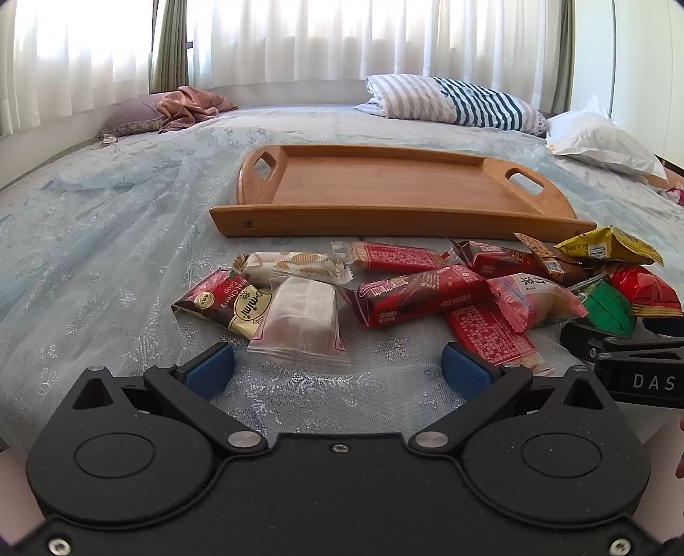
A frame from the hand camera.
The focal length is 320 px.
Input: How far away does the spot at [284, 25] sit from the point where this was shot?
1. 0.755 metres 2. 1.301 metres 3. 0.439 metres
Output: 2. 1.301 metres
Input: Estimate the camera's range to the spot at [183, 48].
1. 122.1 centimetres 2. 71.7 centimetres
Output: 1. 122.1 centimetres
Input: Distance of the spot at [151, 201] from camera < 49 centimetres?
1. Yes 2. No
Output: 1. Yes
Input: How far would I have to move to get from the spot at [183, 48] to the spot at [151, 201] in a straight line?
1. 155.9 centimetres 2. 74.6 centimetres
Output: 1. 155.9 centimetres
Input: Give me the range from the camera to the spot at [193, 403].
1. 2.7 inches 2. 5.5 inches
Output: 1. 2.7 inches
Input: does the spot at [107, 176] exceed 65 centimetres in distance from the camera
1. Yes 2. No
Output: 2. No
